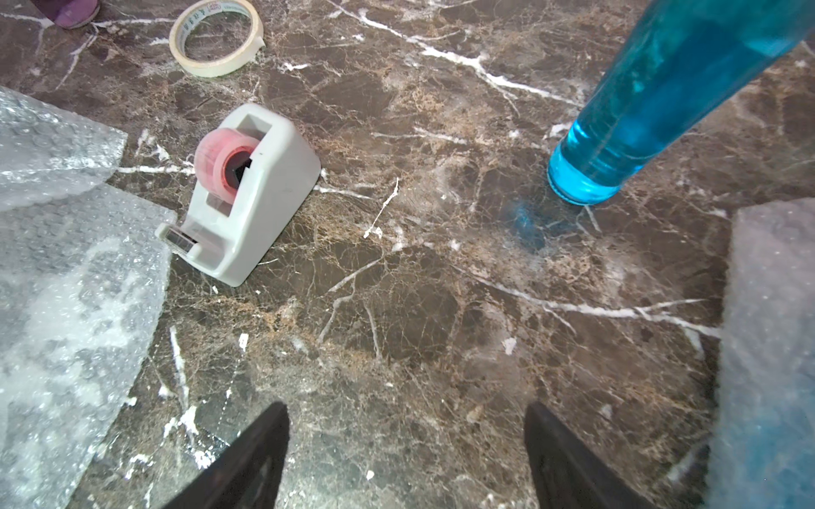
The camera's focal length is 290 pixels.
### Which way, and how far, should the hand shift sideways to be centered on the grey tape dispenser at (247,194)?
11.0 cm left, approximately.

### What depth would a depth sensor at the camera report for the grey tape dispenser at (247,194)?
It's 19.6 cm away.

### What's the distance between the gripper's fingertips and the pale tape roll at (215,37)?
It measures 38.4 cm.

### Estimate the vertical offset, in the end effector's frame, from the end-effector axis to the grey tape dispenser at (247,194).
Target offset 3.5 cm up.

### vertical offset of the blue wine bottle at (661,96) from the tool axis in the gripper frame?
9.0 cm up in the tool frame.

